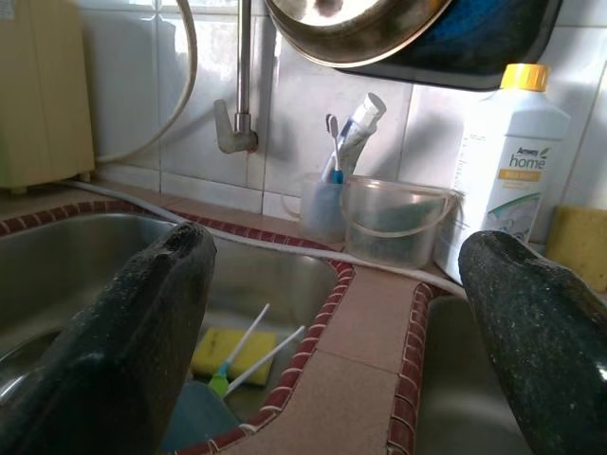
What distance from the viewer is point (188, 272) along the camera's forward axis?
0.08 meters

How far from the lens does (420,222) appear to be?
401mm

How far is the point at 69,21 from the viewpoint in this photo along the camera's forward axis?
55.7 centimetres

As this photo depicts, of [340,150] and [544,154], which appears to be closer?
[544,154]

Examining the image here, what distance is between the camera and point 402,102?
47.8 cm

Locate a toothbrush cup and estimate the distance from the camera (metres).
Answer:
(324, 205), 0.481 metres

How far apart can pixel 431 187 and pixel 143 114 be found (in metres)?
0.46

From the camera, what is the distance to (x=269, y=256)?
1.608ft

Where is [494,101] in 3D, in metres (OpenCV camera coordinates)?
(0.193, -0.120, 0.383)

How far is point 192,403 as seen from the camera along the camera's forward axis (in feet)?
1.10

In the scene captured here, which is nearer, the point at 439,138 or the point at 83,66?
the point at 439,138

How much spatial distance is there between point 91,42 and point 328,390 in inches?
25.48

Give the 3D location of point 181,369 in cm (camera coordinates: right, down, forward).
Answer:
(-2.5, 3.0, 7.7)

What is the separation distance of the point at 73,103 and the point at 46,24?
109mm

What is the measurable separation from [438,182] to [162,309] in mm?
471

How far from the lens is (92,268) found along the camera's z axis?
1.825 ft

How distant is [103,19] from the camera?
0.60 metres

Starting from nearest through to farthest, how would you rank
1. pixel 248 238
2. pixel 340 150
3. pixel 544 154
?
pixel 544 154 < pixel 340 150 < pixel 248 238
